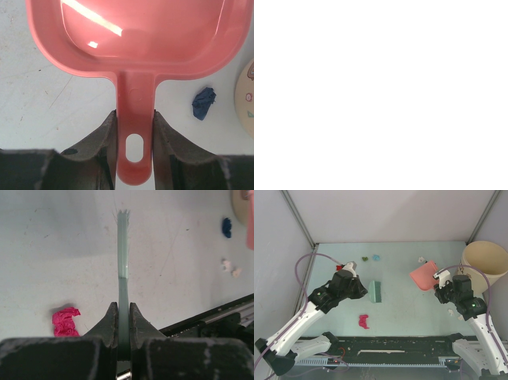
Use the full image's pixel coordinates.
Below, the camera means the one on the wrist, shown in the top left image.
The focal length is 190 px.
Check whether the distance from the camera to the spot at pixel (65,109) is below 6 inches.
No
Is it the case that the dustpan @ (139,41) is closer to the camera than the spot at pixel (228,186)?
No
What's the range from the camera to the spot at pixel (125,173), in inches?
5.3 inches
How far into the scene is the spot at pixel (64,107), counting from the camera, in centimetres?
32.3 centimetres
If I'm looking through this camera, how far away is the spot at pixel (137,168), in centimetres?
13.5 centimetres
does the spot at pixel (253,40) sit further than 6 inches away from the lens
Yes
